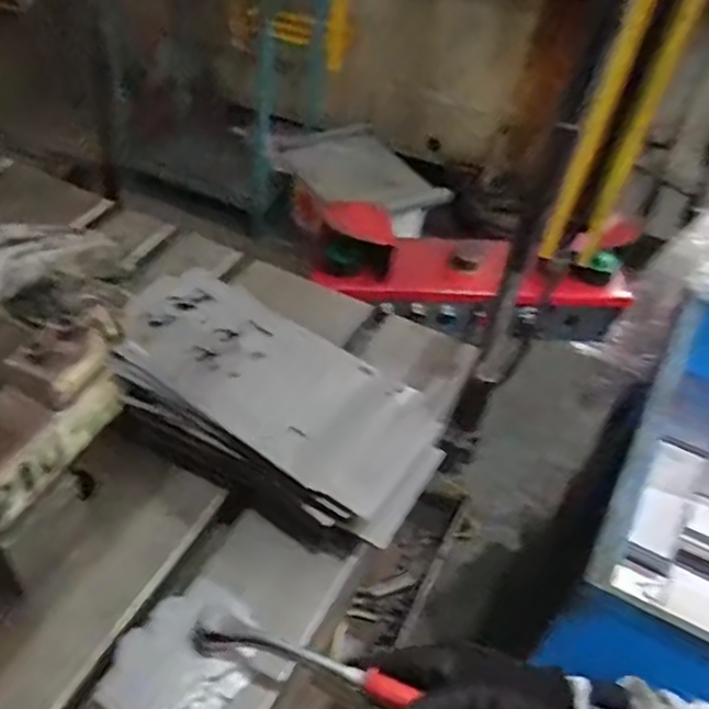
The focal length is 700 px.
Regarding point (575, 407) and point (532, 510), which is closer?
point (575, 407)

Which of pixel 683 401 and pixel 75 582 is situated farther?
pixel 683 401

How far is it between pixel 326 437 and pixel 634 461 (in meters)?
1.050

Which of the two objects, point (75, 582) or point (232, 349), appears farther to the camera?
point (232, 349)

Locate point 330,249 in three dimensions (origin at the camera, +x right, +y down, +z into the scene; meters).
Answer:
(-0.047, -0.186, 1.276)

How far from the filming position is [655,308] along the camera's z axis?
4.908 feet

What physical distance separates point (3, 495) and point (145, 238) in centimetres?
48.1

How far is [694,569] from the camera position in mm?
1382

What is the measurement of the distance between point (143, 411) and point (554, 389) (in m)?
1.213

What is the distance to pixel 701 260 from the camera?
5.005 ft

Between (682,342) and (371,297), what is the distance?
0.689 metres

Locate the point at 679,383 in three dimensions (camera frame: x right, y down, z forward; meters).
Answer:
(0.695, 0.068, 1.594)

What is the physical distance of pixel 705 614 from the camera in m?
1.354

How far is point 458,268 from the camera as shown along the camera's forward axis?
1.317m

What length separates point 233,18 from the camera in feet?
8.435

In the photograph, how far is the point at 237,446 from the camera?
1.915 ft

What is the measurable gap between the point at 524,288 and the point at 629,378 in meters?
0.394

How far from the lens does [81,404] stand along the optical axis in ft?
1.653

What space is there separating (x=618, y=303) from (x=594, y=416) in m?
0.476

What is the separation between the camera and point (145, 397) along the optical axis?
60.9 centimetres

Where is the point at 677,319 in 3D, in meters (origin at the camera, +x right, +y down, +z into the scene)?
(0.647, -0.065, 1.504)

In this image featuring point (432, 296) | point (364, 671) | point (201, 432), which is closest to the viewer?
point (364, 671)

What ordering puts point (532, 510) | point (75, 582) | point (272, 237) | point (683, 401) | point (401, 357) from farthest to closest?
point (272, 237) → point (532, 510) → point (683, 401) → point (401, 357) → point (75, 582)
